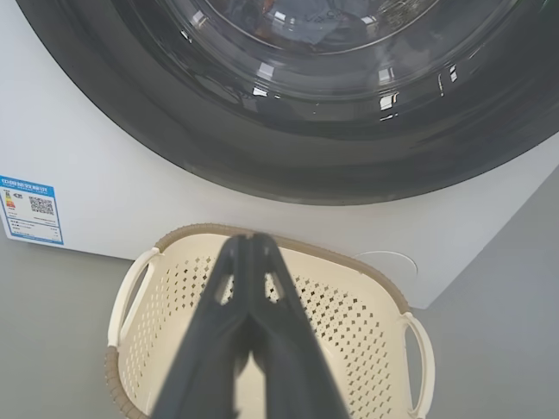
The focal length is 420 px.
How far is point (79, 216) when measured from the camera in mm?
469

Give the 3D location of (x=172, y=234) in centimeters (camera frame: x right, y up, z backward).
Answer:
(-10.7, -2.6, -42.3)

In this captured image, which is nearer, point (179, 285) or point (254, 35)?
point (254, 35)

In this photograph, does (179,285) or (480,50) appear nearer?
(480,50)

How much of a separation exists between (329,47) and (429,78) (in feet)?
0.301

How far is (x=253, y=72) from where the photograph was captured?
1.113 ft

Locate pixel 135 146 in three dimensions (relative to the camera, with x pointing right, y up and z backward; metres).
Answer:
(-0.137, 0.060, -0.393)

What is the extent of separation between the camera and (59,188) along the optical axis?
1.434ft

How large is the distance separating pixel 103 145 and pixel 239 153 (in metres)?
0.142

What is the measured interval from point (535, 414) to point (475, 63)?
44.1 cm

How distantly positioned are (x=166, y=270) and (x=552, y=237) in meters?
0.693

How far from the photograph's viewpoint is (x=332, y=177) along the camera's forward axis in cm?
36.4

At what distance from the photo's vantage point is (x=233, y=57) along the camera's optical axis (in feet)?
1.099

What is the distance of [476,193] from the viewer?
1.420ft

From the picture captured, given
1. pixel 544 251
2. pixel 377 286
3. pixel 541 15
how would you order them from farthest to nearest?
1. pixel 544 251
2. pixel 377 286
3. pixel 541 15

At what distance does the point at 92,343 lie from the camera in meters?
0.463

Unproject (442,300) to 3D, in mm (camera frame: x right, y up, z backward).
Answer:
(229, -128, -612)

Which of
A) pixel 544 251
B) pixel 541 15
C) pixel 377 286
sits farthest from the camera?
pixel 544 251

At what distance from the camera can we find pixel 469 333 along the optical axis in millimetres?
584

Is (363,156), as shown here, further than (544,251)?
No

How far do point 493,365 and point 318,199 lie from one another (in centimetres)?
36.1

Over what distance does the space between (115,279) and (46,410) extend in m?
0.159

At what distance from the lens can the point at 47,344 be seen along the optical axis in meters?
0.447
